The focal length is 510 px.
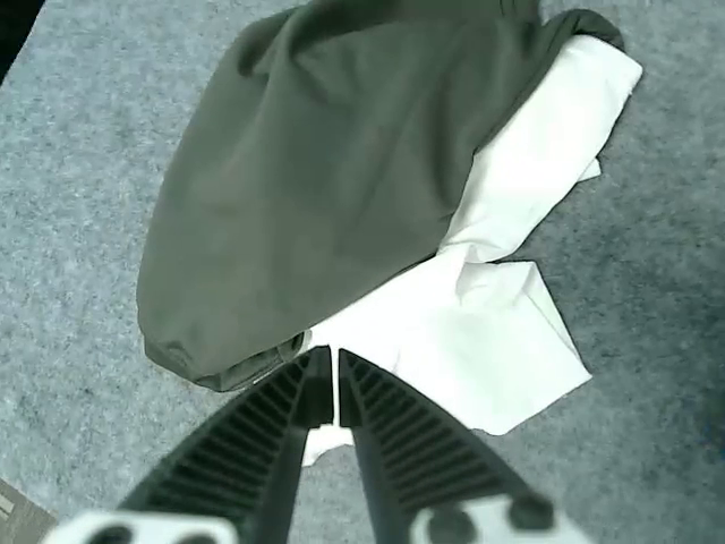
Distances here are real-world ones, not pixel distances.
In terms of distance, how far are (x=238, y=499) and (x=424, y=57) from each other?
23.0 cm

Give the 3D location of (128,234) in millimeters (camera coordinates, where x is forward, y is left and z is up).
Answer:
(324, 147, 25)

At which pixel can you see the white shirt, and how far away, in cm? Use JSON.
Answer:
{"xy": [477, 341], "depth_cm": 26.8}

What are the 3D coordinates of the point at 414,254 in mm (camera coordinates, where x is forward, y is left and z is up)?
(255, -27, 9)

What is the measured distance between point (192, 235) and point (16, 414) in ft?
0.576

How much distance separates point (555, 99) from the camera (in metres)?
0.258

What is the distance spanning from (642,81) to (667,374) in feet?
0.520

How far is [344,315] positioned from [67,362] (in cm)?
18.9

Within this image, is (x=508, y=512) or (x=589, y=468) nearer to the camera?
(x=508, y=512)

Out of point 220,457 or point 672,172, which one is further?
point 672,172

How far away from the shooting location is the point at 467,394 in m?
0.266

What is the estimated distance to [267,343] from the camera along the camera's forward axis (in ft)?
0.862

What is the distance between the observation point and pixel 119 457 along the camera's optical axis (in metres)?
0.313

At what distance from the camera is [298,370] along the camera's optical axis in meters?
0.123

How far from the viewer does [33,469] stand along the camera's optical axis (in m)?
0.321

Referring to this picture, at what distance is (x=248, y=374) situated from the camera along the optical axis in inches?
10.91

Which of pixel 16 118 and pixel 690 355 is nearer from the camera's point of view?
pixel 690 355

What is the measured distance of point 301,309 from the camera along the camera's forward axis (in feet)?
0.846

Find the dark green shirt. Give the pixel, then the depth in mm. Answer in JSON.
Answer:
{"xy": [306, 170], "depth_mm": 253}
